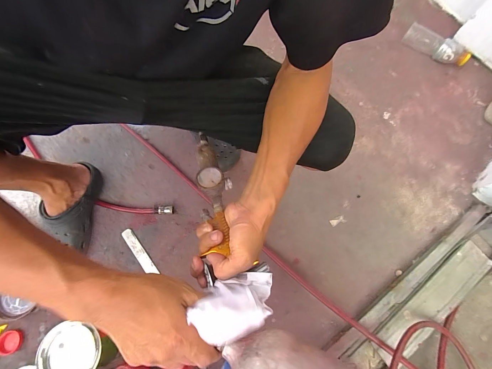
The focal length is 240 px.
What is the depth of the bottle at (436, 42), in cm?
85.8
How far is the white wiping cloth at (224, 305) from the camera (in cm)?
27.0
